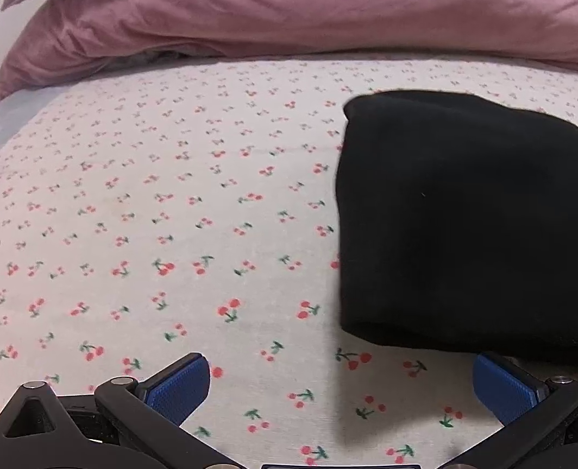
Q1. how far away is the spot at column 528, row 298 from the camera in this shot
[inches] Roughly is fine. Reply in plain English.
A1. The depth of the spot at column 528, row 298 is 6 inches.

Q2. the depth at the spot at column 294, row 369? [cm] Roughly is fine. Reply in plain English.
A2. The depth of the spot at column 294, row 369 is 19 centimeters.

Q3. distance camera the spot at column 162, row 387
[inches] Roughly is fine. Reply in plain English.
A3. The spot at column 162, row 387 is at a depth of 4 inches.

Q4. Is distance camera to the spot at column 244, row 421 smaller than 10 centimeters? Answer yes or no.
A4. no

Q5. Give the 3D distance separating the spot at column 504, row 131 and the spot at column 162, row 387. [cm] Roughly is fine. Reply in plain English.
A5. A straight line from the spot at column 504, row 131 to the spot at column 162, row 387 would be 25 centimeters long.

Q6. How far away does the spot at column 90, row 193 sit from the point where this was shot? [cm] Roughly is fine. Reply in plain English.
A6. Seen from the camera, the spot at column 90, row 193 lies at a depth of 34 centimeters.

